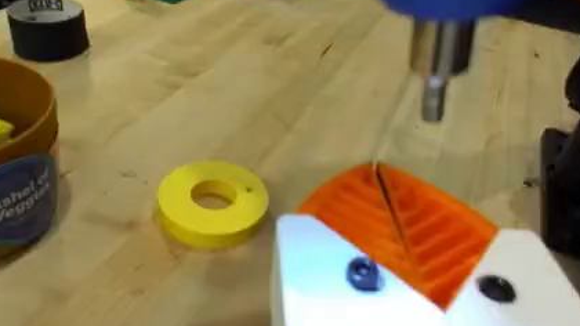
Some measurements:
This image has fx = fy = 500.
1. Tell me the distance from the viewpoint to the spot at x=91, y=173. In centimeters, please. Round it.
42
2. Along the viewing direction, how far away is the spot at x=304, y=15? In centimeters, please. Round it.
79
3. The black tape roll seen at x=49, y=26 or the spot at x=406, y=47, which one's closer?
black tape roll seen at x=49, y=26
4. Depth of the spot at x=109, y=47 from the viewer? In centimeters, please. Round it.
62
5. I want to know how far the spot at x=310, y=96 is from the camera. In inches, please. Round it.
23
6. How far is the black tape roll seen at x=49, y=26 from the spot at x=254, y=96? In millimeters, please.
243
